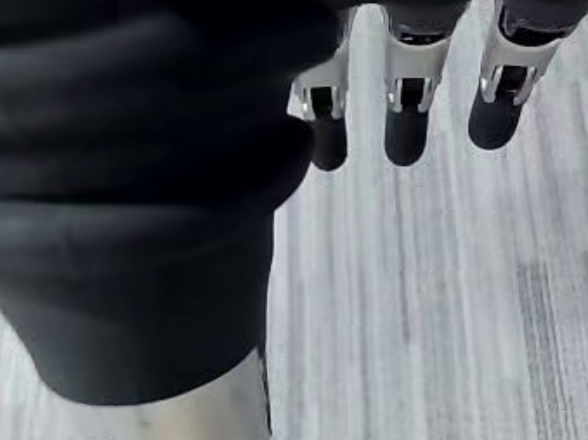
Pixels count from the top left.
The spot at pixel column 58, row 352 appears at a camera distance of 7 centimeters.
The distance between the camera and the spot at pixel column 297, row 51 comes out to 6 centimeters.
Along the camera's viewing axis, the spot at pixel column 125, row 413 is 7 centimeters out.
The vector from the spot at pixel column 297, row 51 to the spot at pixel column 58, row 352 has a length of 5 centimeters.
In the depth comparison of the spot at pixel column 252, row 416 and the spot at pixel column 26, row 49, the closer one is the spot at pixel column 26, row 49.
